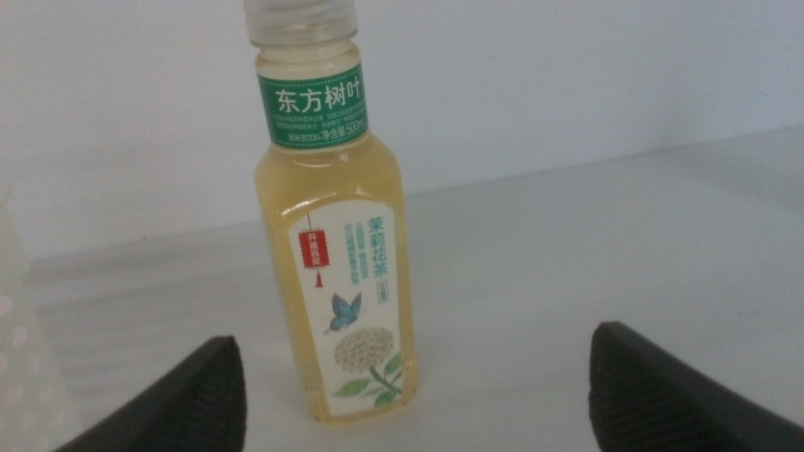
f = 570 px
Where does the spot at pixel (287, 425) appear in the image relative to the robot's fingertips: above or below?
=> Below.
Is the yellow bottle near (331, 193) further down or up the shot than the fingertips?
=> Up.
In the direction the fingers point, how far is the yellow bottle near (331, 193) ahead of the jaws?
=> 0.114 m.
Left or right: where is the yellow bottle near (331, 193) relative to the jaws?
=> Left.
